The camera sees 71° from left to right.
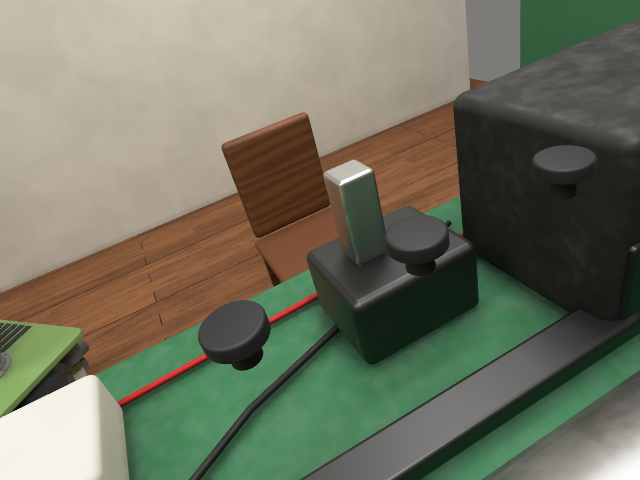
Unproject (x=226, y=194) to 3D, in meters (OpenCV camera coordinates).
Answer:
(-0.752, -0.366, 3.637)

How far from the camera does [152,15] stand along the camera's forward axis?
291.2 cm

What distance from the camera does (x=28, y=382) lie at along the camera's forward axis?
1.538 meters

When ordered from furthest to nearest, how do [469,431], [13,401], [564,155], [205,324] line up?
[13,401]
[469,431]
[564,155]
[205,324]

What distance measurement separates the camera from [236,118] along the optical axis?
341.7cm

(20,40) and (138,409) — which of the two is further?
(20,40)

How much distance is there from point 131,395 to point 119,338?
63.19 inches

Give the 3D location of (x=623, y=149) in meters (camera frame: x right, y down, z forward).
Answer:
(0.449, -0.134, 0.669)

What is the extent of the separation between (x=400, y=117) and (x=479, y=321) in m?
3.326

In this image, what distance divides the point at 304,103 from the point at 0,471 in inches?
126.51

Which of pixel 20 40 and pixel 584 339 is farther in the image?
pixel 20 40

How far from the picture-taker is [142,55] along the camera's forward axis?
298.1 centimetres

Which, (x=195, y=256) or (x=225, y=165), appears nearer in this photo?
(x=195, y=256)

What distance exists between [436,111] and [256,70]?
5.572 feet

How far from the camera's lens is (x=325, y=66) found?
3544mm

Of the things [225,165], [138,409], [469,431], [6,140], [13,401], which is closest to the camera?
[469,431]

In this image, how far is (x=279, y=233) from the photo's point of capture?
2.086 meters

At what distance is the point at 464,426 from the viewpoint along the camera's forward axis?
0.744 m

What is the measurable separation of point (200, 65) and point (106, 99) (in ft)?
2.189

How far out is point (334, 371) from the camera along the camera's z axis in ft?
3.169

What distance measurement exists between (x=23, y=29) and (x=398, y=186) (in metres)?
2.489

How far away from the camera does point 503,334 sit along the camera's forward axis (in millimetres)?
941

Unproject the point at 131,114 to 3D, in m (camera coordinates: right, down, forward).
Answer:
(-1.292, -0.860, 3.100)
